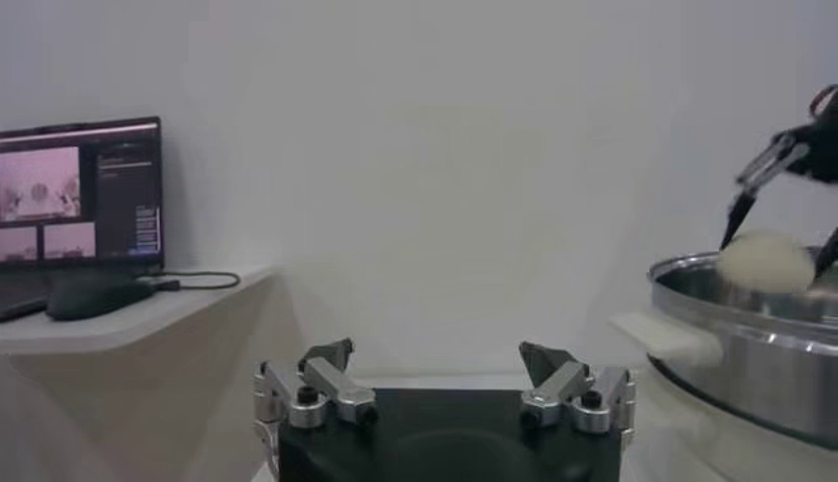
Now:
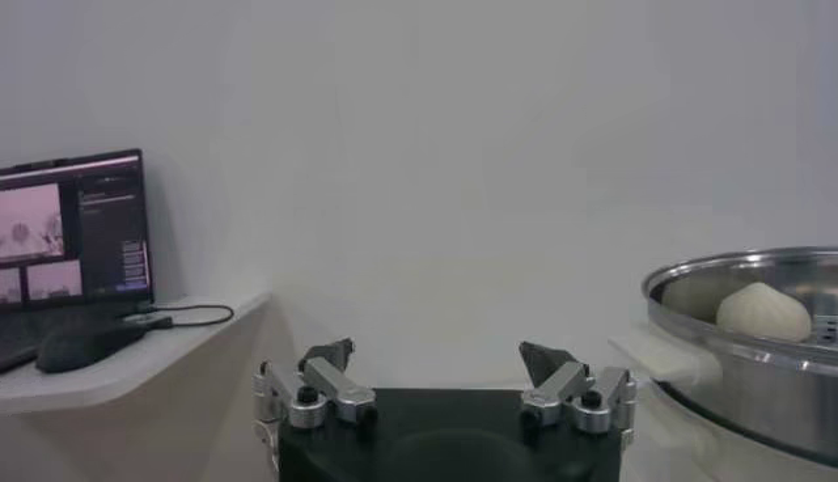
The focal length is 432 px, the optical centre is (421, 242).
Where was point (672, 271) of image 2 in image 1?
[680, 262]
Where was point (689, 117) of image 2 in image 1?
[708, 113]
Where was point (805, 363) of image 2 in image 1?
[811, 344]
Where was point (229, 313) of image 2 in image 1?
[235, 280]
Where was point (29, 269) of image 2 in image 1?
[46, 228]
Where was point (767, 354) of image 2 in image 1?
[772, 335]
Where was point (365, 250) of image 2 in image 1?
[374, 230]
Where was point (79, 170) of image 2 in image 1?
[98, 135]
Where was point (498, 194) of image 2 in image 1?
[509, 181]
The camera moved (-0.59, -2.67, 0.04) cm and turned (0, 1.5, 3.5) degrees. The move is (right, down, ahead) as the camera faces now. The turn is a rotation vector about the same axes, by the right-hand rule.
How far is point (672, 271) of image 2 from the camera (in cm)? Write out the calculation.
In image 1: (680, 262)
Lens distortion: small
Without the rotation = (680, 262) rotated by (0, -1.5, -3.5) degrees = (666, 246)
Shift in y = 246 - 271 = -25 px
Pixels from centre = 246 - 242 = 4 px
Depth = (focal length · move down - pixels from centre · move ahead) / shift = (432 · (-2.67) - 4 · 0.04) / (-25) = (-1153.44 - 0.16) / (-25) = -1153.6 / (-25) = 46.1 cm
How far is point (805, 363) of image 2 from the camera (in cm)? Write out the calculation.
In image 1: (811, 344)
Lens distortion: small
Without the rotation = (811, 344) rotated by (0, -1.5, -3.5) degrees = (796, 319)
Shift in y = 319 - 363 = -44 px
Pixels from centre = 319 - 242 = 77 px
Depth = (focal length · move down - pixels from centre · move ahead) / shift = (432 · (-2.67) - 77 · 0.04) / (-44) = (-1153.44 - 3.08) / (-44) = -1156.52 / (-44) = 26.3 cm
